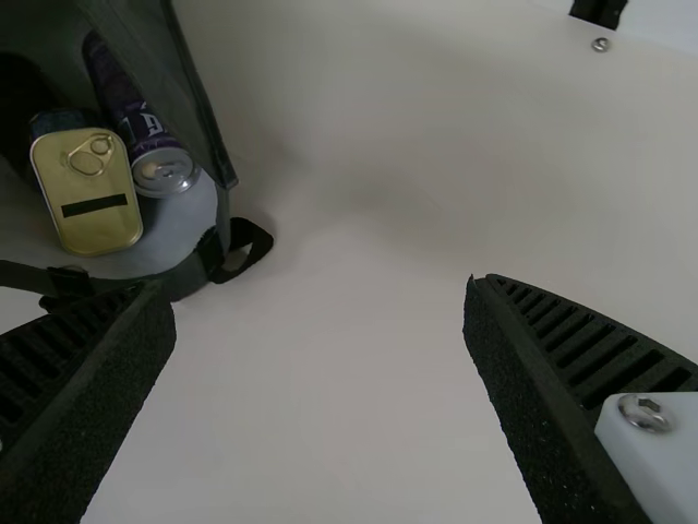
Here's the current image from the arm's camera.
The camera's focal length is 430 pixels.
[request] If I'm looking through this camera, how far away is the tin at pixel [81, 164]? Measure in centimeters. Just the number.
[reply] 29.6
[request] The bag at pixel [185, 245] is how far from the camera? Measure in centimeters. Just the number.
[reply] 34.4
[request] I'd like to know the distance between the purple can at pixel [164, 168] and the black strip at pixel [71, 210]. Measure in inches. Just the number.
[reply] 2.8
